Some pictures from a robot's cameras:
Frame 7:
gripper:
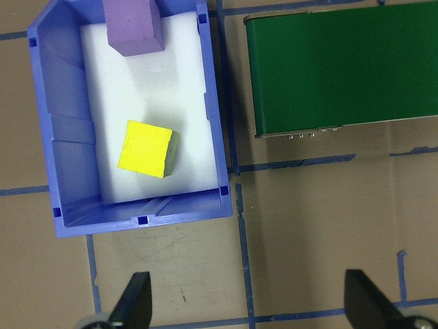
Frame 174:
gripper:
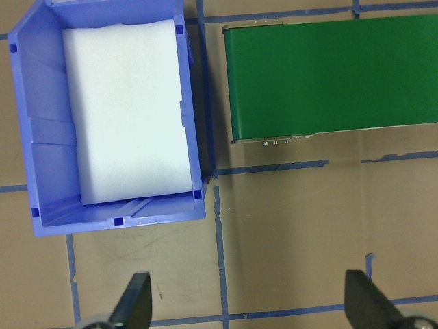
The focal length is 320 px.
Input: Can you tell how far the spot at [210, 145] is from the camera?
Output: 50.2cm
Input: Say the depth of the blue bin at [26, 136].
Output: 36.7cm
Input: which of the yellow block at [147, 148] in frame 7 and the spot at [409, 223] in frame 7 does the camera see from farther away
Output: the spot at [409, 223] in frame 7
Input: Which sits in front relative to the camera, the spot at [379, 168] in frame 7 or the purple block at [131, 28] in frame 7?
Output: the purple block at [131, 28] in frame 7
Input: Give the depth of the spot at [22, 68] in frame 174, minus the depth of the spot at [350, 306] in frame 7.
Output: 22.9cm
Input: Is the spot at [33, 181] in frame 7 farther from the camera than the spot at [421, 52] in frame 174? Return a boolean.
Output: true
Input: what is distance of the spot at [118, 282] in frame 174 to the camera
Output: 51.5cm
